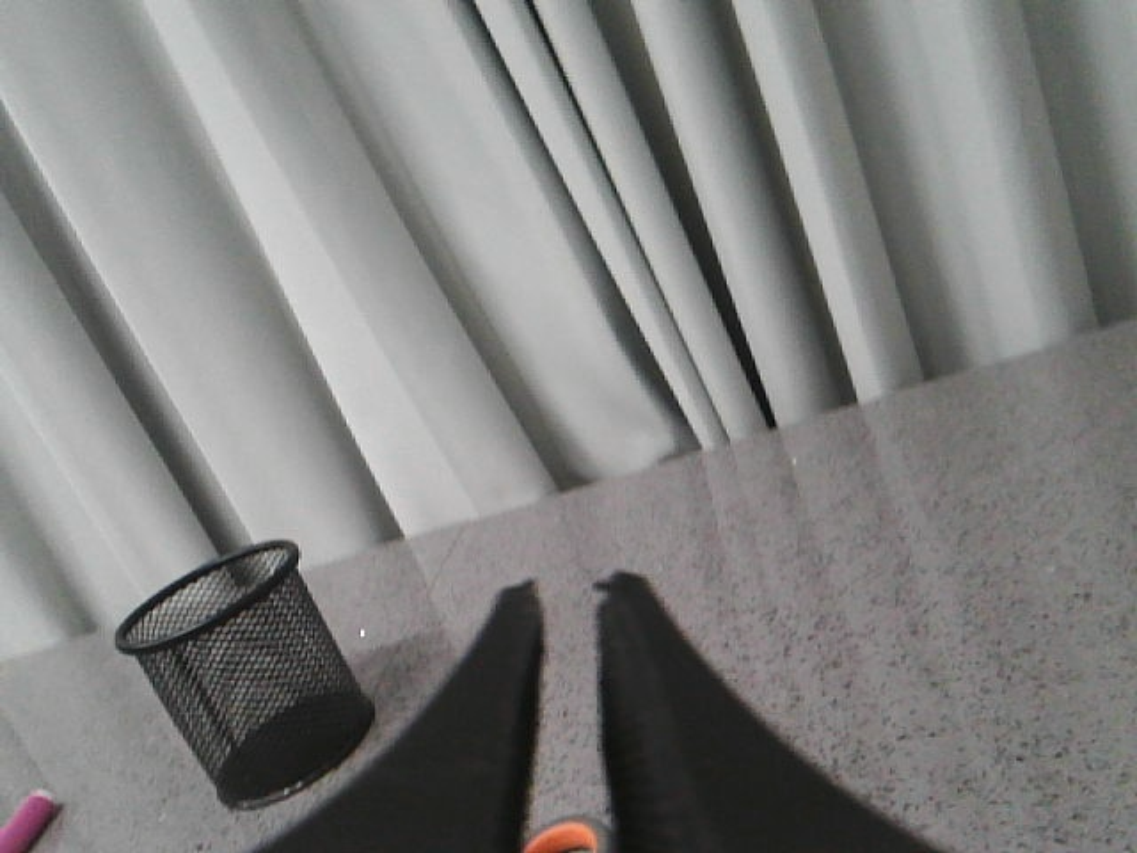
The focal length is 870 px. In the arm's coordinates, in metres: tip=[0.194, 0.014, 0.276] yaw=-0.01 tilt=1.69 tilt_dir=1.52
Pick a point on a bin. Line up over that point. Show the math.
Bin: pixel (240, 676)
Spot straight below the gripper: below the image
Error right in the image: about -0.197 m
Error up in the image: about 0.249 m
Image right, in the arm's axes = (cos(yaw), sin(yaw)) = (cos(-0.01), sin(-0.01)) = (1.000, -0.010)
Image up, in the arm's axes = (-sin(yaw), cos(yaw)) = (0.010, 1.000)
Move = error right * image right + error up * image up = -0.197 * (1.000, -0.010) + 0.249 * (0.010, 1.000) = (-0.195, 0.251) m
New position = tip + move = (0.194, 0.014) + (-0.195, 0.251) = (-0.001, 0.265) m
Length of the move = sqrt((-0.195)^2 + 0.251^2) = 0.318 m
Lined up already (within 0.02 m)? 0.318 >= 0.02, so no
